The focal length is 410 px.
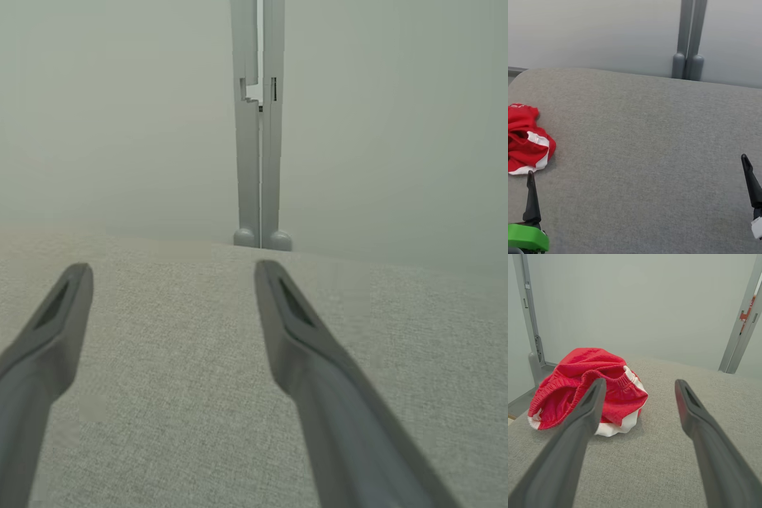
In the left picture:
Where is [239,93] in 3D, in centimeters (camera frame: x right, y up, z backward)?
(-2.2, 25.9, -66.2)

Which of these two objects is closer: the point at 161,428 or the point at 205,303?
the point at 161,428

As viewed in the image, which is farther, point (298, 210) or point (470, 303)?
point (298, 210)

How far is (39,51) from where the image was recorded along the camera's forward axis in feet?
2.32

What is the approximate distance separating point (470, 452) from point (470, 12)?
52.4cm

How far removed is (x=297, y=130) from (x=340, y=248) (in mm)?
216

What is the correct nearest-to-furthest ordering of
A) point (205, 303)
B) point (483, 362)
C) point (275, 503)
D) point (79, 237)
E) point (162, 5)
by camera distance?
point (275, 503) → point (483, 362) → point (205, 303) → point (79, 237) → point (162, 5)

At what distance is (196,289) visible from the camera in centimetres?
37.3

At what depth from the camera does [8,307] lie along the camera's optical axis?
1.117 feet

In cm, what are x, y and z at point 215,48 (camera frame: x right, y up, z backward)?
(-5.7, 32.5, -63.7)

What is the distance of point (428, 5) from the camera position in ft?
1.82

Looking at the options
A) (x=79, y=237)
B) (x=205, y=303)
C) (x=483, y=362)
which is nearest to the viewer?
(x=483, y=362)

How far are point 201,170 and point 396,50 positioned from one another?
345 mm

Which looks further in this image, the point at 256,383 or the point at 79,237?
the point at 79,237

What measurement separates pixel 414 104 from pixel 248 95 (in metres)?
0.23

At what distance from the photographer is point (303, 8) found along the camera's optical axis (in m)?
0.58

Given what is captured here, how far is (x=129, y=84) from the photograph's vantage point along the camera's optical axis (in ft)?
2.29

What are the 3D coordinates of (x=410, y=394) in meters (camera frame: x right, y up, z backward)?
(0.093, -0.085, -0.277)

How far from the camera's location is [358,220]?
2.350 feet

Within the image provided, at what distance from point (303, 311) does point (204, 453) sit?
0.567 ft

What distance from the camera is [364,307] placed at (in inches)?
14.02

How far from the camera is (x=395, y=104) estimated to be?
24.35 inches

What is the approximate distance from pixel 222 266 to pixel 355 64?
377mm
